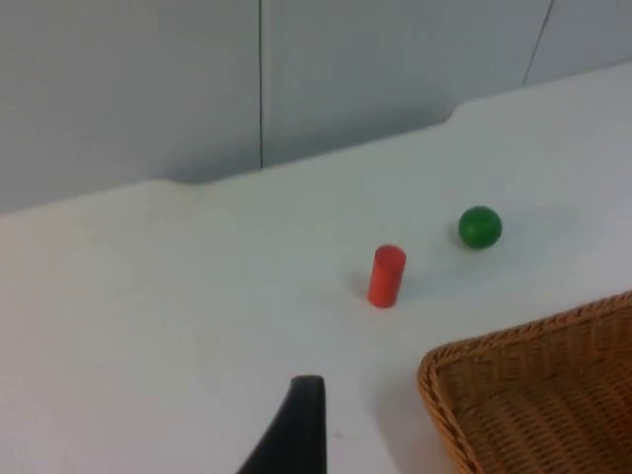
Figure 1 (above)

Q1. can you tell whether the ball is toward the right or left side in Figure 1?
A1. Right.

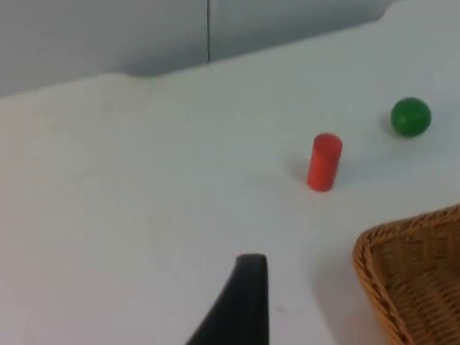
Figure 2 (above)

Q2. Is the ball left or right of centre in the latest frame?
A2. Right.

